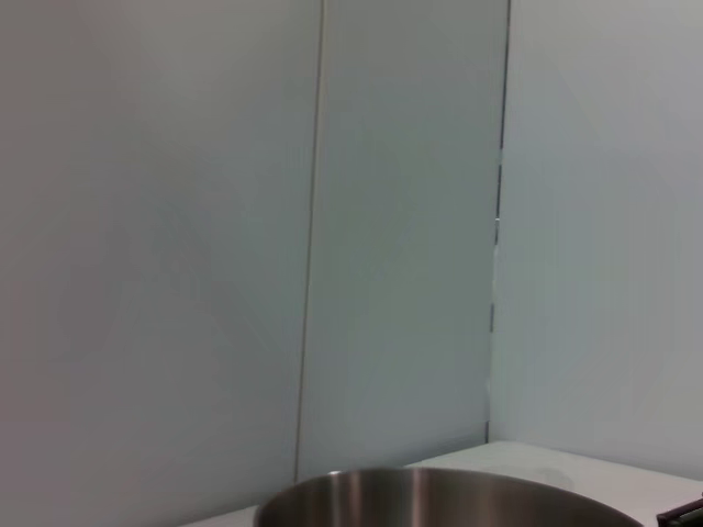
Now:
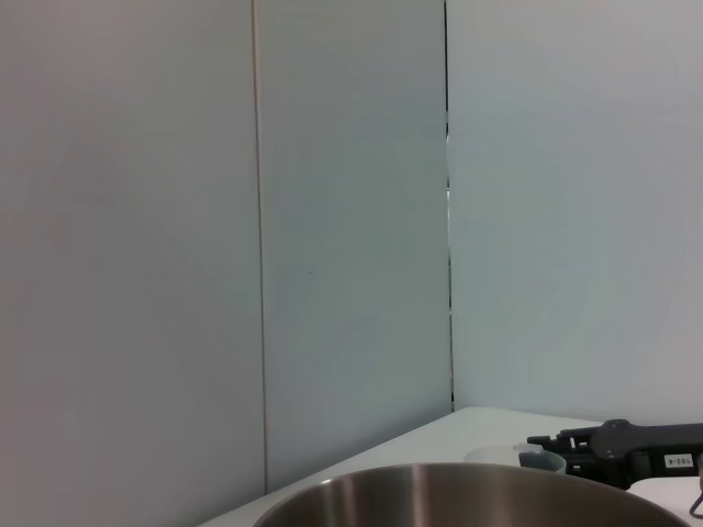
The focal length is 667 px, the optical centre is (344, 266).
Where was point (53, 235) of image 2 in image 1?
[126, 242]
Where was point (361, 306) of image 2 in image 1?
[400, 332]
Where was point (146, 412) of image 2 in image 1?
[192, 404]
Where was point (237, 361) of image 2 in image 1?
[277, 369]
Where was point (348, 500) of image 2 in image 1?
[354, 493]
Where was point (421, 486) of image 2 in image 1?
[420, 489]
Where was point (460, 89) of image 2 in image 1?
[513, 135]
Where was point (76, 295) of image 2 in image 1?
[141, 295]
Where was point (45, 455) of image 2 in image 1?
[102, 430]
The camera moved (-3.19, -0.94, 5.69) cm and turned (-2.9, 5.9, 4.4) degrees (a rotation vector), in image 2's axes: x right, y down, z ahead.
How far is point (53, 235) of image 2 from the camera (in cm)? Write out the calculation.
In image 1: (126, 242)
Lens distortion: small
Without the rotation = (126, 242) rotated by (2.9, -5.9, -4.4) degrees = (44, 227)
Parallax in x = 44 - 53 = -9 px, too small to triangulate
Estimated depth ≈ 47.2 cm
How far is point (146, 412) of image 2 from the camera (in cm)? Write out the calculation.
In image 1: (192, 404)
Lens distortion: small
Without the rotation = (192, 404) rotated by (2.9, -5.9, -4.4) degrees = (130, 387)
Parallax in y = 387 - 412 = -25 px
Pixels from centre = 387 - 266 = 121 px
Depth = (focal length · move down - pixels from centre · move ahead) / parallax = (667 · (-0.94) - 121 · 5.69) / (-25) = (-626.98 - 688.49) / (-25) = -1315.47 / (-25) = 52.6 cm
